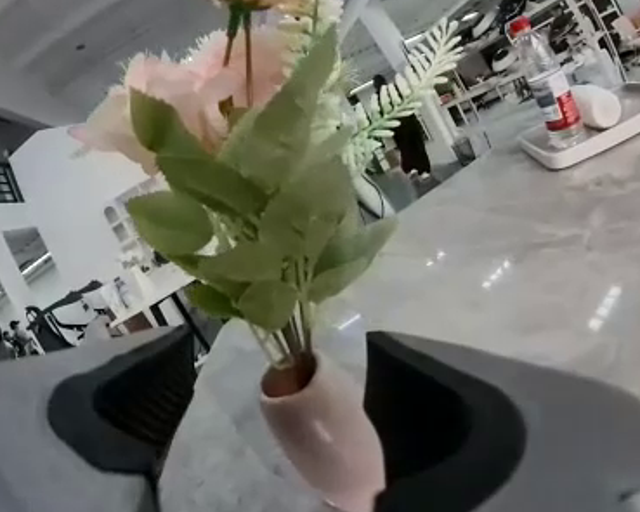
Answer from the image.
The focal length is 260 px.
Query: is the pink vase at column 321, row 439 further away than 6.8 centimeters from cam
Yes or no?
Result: yes
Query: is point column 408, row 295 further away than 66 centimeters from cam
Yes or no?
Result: no
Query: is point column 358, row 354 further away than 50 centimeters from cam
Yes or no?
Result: no
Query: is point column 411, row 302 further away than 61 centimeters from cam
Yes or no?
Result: no
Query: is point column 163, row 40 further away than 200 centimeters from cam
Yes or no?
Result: yes
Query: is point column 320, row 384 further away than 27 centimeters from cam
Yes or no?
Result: no
